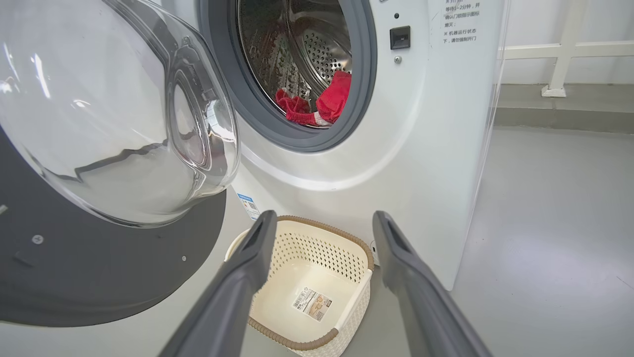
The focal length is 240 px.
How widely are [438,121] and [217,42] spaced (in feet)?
1.311

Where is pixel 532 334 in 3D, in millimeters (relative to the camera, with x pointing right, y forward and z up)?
(365, 390, -264)

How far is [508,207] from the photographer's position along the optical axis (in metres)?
0.608

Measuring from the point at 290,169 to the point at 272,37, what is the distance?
337 mm

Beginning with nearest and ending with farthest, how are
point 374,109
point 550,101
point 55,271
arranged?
point 55,271 → point 374,109 → point 550,101

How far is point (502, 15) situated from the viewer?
0.201m

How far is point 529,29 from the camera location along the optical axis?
31.14 inches

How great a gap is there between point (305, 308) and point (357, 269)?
14.1 cm

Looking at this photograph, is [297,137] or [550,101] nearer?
[297,137]

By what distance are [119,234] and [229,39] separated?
38.9 centimetres

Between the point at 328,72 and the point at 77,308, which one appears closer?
the point at 77,308

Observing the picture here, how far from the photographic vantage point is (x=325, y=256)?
1.884 ft

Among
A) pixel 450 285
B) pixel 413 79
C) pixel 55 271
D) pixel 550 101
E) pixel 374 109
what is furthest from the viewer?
pixel 550 101

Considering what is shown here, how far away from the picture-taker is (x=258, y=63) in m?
0.542

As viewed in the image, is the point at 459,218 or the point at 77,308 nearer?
the point at 77,308

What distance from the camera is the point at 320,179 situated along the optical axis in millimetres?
487

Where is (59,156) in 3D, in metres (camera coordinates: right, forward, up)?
(-0.207, 0.186, 0.018)

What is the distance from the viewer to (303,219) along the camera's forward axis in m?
0.554

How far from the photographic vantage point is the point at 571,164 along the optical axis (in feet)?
2.179

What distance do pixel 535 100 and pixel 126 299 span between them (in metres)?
1.193

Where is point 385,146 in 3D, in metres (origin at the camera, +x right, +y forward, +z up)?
(0.102, 0.359, 0.048)

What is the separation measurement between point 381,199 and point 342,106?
0.590 ft

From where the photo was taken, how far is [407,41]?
0.870 ft
